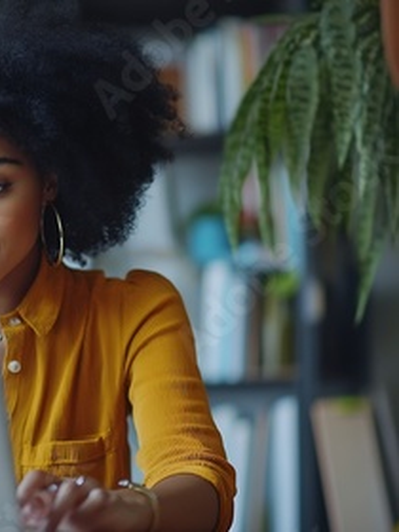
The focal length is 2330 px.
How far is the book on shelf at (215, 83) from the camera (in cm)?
551.7
